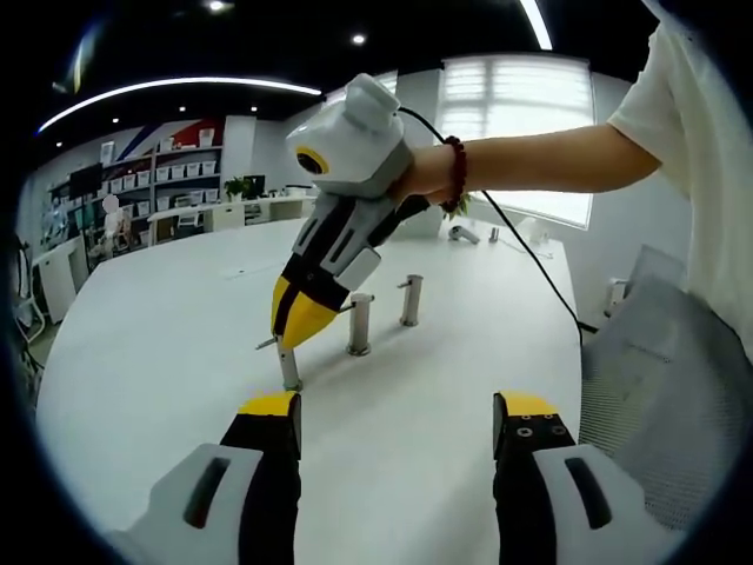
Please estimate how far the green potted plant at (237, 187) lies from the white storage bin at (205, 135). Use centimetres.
about 224.2 cm
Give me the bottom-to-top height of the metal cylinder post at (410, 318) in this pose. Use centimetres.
about 6.3 cm
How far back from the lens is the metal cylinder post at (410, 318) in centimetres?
about 32.4 cm
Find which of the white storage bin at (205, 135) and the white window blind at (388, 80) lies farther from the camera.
the white storage bin
